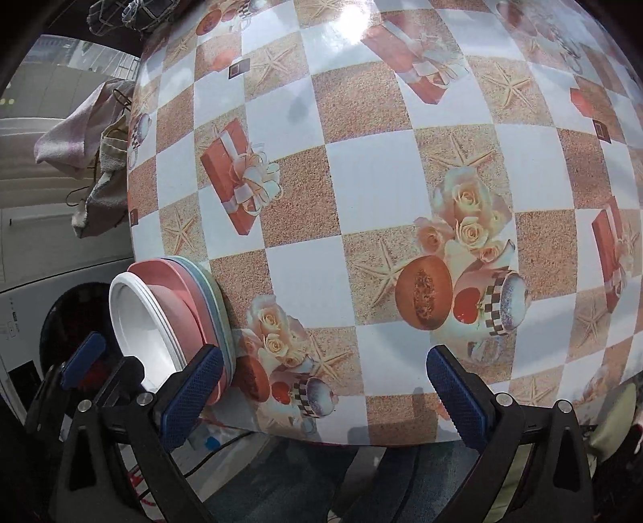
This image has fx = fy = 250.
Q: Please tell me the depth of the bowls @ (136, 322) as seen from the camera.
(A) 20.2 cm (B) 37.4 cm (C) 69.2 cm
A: (A) 20.2 cm
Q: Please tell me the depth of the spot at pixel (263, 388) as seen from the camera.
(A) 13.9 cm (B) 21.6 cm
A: (B) 21.6 cm
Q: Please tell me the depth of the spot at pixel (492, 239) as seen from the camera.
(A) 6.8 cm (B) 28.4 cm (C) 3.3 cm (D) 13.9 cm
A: (D) 13.9 cm
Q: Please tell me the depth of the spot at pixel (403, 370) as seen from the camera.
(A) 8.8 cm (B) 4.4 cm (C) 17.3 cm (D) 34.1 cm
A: (C) 17.3 cm
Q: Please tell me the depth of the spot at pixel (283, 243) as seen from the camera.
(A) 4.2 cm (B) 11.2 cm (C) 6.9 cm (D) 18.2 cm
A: (D) 18.2 cm
